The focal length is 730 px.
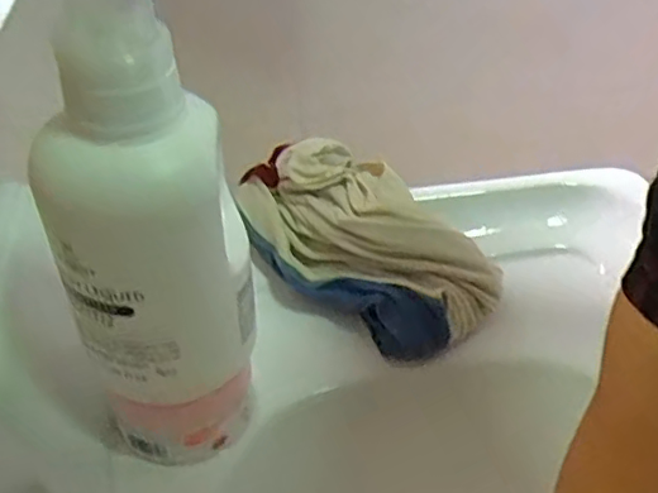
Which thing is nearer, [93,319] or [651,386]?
[651,386]

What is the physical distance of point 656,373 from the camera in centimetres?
29.1

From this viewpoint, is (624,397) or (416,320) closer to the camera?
(624,397)

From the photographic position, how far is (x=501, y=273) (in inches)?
20.72

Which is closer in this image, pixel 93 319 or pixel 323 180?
pixel 93 319

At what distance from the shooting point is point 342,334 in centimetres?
50.7

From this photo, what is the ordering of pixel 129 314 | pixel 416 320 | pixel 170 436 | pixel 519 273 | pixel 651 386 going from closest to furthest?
pixel 651 386 < pixel 129 314 < pixel 170 436 < pixel 416 320 < pixel 519 273

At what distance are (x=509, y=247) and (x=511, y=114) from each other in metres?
1.100

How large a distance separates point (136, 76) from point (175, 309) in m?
0.111

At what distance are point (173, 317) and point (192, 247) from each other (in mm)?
38

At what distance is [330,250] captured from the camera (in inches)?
20.01

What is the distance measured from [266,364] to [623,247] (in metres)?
0.279

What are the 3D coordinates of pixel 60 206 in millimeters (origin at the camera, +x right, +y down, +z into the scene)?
(-115, -17, 319)

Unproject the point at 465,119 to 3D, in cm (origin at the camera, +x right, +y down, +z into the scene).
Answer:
(30.9, -28.9, 164.4)

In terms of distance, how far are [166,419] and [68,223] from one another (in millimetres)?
133

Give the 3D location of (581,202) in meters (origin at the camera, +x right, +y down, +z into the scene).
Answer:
(0.194, -0.034, 0.553)

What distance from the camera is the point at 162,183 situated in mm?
319

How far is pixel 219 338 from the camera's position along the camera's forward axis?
1.232 feet

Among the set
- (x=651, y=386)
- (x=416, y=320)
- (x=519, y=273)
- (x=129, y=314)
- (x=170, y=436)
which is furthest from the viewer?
(x=519, y=273)

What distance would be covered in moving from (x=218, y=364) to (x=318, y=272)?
0.477 feet

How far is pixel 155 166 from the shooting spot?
315 mm

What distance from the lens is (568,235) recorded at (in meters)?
0.548

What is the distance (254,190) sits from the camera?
0.533m
